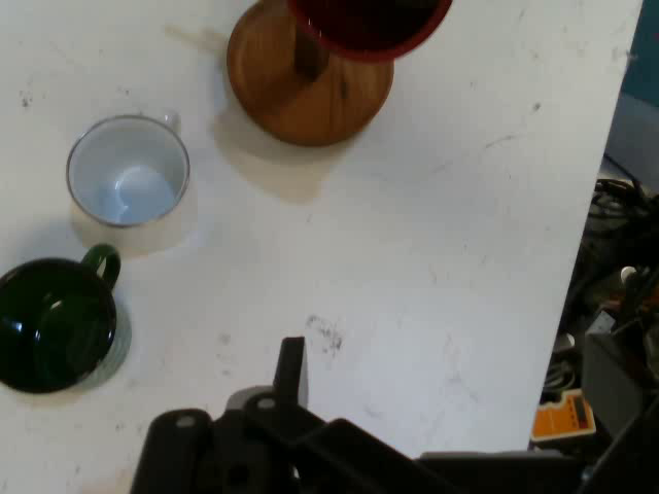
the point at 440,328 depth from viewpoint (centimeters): 51.6
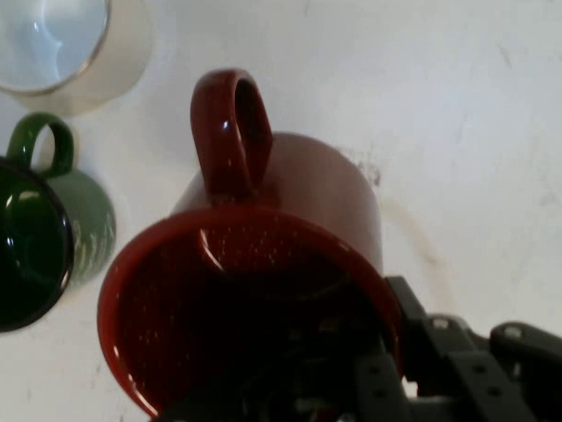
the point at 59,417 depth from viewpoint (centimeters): 38.0
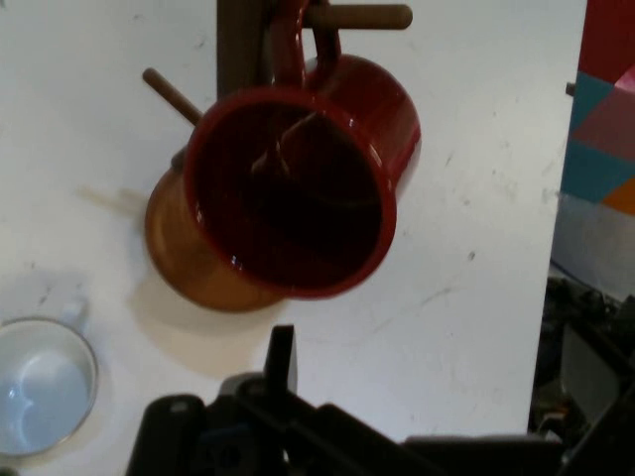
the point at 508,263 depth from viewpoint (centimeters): 53.8
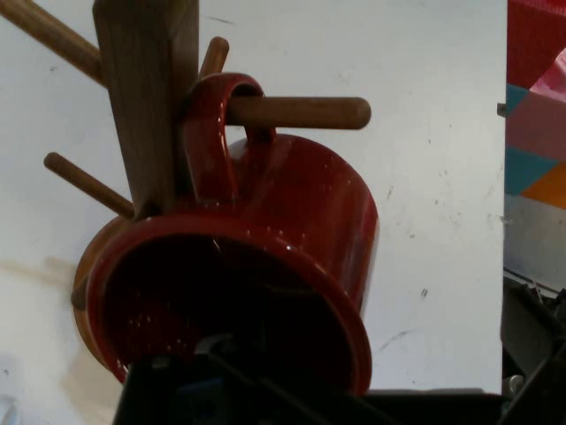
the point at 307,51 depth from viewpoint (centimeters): 54.6
